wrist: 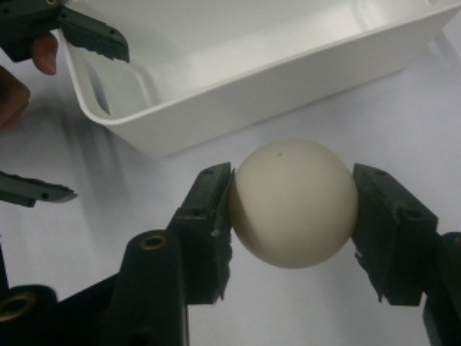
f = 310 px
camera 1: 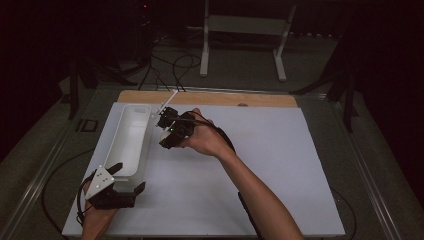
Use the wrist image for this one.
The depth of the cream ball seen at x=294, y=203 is 72 mm.
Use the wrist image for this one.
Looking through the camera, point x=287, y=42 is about 300 mm away.
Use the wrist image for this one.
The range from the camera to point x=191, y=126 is 230 mm.
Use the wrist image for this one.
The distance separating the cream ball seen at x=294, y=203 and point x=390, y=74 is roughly 276 mm.
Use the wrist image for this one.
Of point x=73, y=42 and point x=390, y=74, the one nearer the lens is point x=73, y=42.
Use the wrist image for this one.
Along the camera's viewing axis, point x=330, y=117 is 282 mm out.
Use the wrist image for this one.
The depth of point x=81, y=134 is 297 mm.
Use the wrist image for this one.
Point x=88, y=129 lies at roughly 297 mm from the camera.
